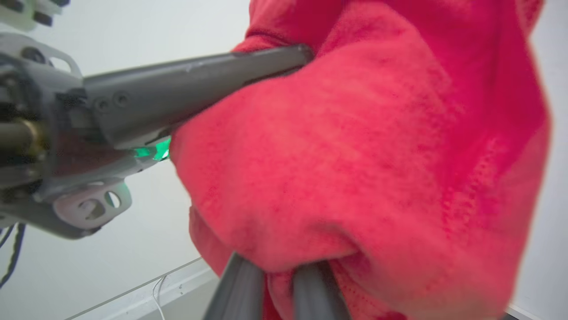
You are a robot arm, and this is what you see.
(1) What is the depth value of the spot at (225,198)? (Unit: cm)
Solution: 6.7 centimeters.
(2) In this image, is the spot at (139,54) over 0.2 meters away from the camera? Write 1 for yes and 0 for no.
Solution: 1
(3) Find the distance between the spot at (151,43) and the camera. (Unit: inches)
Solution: 19.2 inches.
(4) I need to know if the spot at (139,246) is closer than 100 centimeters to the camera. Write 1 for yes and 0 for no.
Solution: 1
